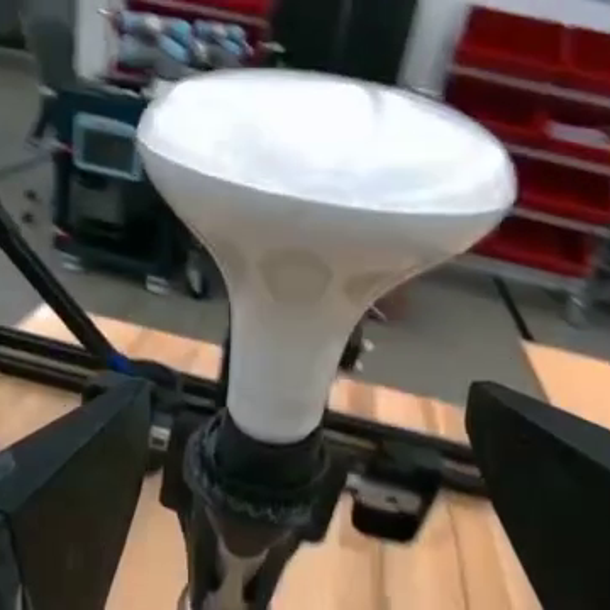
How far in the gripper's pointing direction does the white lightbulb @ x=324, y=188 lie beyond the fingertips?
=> roughly 0.8 inches
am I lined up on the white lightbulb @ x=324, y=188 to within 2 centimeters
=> no
